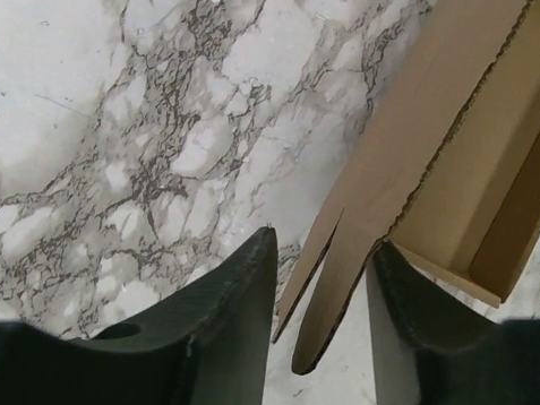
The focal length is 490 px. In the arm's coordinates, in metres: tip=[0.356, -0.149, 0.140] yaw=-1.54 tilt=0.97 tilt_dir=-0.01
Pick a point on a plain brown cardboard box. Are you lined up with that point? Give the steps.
Plain brown cardboard box: at (454, 172)
Where the gripper would land if it went straight down: (315, 232)
Offset right in the picture ≈ 0.078 m
Offset up in the picture ≈ 0.033 m
Picture right, in the arm's axes = (cos(yaw), sin(yaw)) = (cos(-1.54), sin(-1.54)) = (0.031, -1.000)
Picture up, in the arm's axes = (-sin(yaw), cos(yaw)) = (1.000, 0.031)
Move = offset right × picture right + offset up × picture up = 0.078 × (0.031, -1.000) + 0.033 × (1.000, 0.031) = (0.035, -0.077) m
Goal = tip + move = (0.356, -0.149) + (0.035, -0.077) = (0.391, -0.226) m
Distance to move = √(0.035² + (-0.077)²) = 0.085 m
Lined up (within 0.02 m)? 0.085 ≥ 0.02, so no
